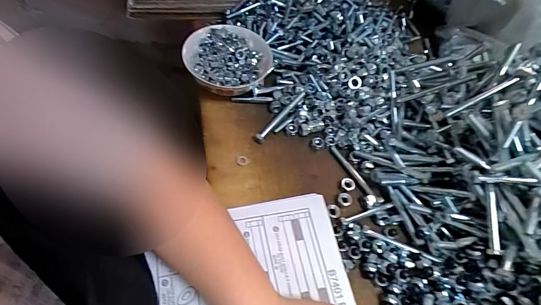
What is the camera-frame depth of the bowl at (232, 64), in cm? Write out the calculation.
Edge pixels: (182, 59), (273, 59)
True size across the view ≈ 14.1 cm
Apparent size = 273 - 182 = 91 px
Focal length ≈ 330 px
Depth = focal length × true size / apparent size = 330 × 14.1 / 91 = 51.1 cm
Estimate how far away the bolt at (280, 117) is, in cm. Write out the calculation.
Edge pixels: (305, 92), (256, 141)
True size across the view ≈ 10.5 cm
Apparent size = √((305 - 256)² + (141 - 92)²) = 69 px
Depth = focal length × true size / apparent size = 330 × 10.5 / 69 = 50.2 cm
